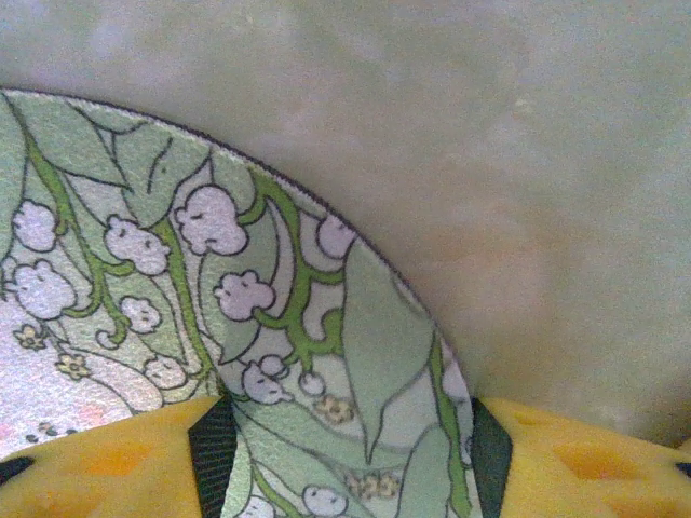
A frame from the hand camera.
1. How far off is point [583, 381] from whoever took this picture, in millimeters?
~85 mm
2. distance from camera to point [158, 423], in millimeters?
~74 mm
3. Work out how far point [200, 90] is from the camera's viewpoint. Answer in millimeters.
~64 mm
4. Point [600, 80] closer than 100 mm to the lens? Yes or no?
yes
